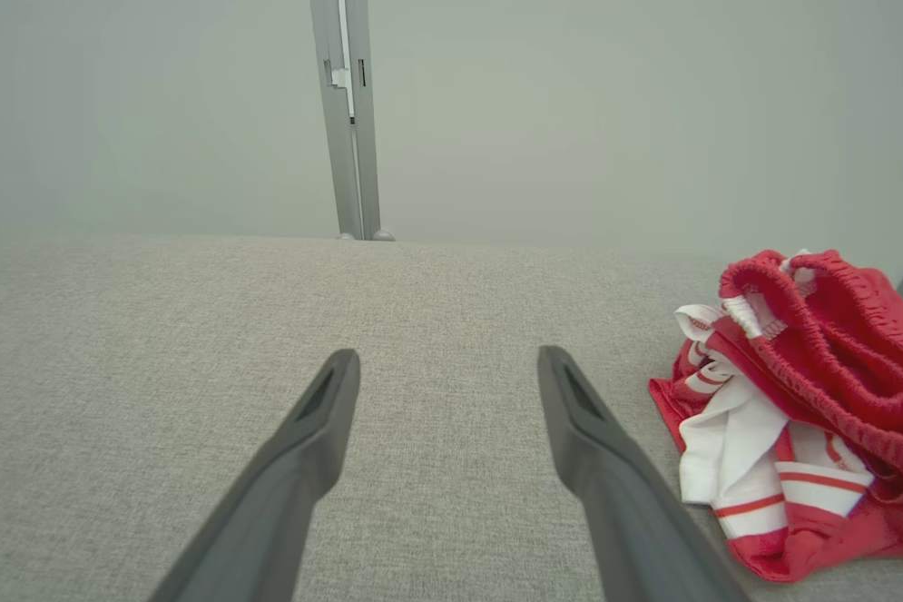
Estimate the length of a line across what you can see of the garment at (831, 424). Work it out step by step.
Real size ≈ 13.6 cm
Edge pixels: (831, 251), (831, 564)
Apparent size = 564 − 251 = 313 px
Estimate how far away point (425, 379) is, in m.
0.268
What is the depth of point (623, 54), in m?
0.604
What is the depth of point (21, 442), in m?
0.229
